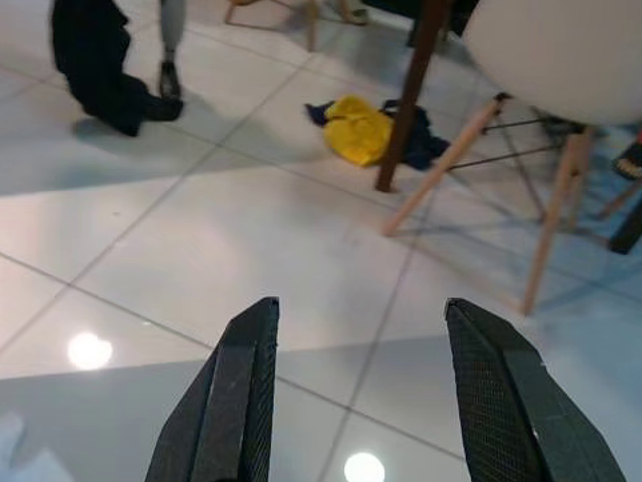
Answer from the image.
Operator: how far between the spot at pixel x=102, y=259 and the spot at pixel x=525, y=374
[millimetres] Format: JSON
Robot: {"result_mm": 1012}
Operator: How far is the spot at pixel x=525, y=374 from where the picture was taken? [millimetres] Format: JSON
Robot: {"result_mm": 81}
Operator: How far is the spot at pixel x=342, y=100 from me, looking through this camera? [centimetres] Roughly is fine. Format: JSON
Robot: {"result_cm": 137}
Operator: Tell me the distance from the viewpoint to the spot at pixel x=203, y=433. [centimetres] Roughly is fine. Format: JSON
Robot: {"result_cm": 7}
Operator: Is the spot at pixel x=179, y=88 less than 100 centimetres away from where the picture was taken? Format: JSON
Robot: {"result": false}
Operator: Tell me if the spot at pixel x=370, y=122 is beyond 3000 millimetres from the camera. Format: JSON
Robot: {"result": false}
